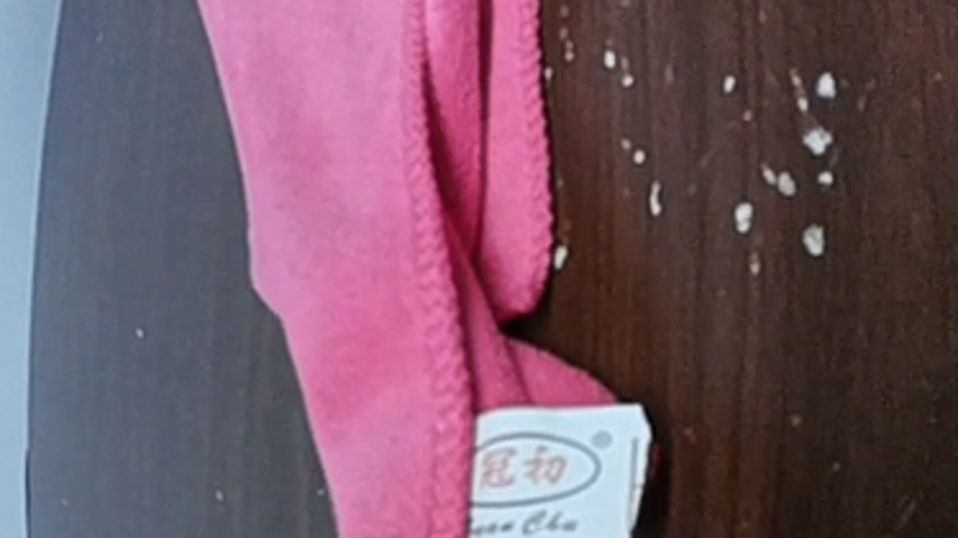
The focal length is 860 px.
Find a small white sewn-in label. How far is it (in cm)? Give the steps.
Location: (557, 470)
Edges: (473, 486), (645, 483)
Size in the image = sqrt((645 - 473)**2 + (486 - 483)**2) = 172 px
Physical size ~ 2.5 cm
Depth = focal length * physical size / size in the image = 860 * 2.5 / 172 = 12.5 cm
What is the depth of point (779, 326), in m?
0.120
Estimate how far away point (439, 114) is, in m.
0.163
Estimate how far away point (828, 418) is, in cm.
11.3
